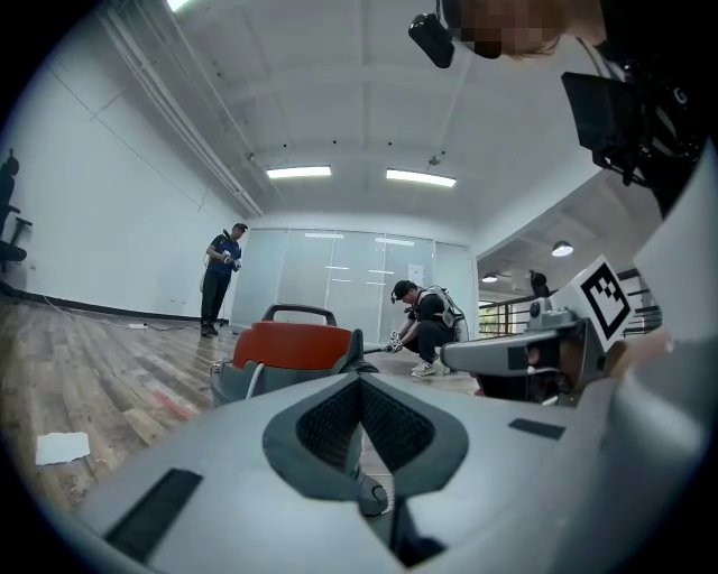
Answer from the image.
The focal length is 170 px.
If I'm looking through this camera, how far away is the spot at x=343, y=159?
2.80 m
The standing person located at x=223, y=280 — depth? If something is missing from the image, reply NOT_FOUND.
2.21 m
